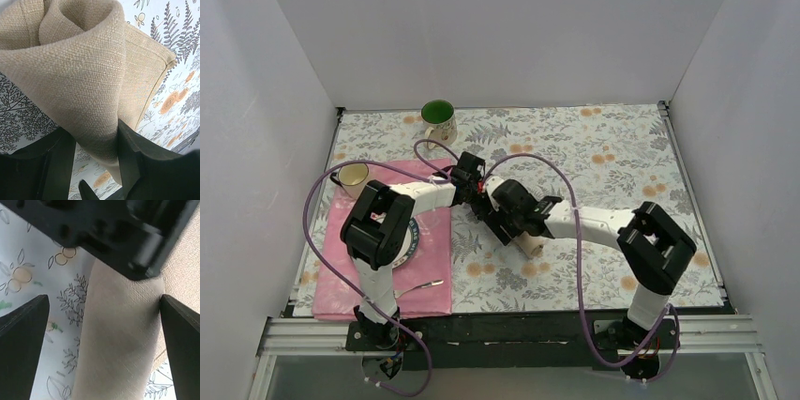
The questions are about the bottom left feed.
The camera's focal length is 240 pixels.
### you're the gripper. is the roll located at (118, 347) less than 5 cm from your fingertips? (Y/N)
Y

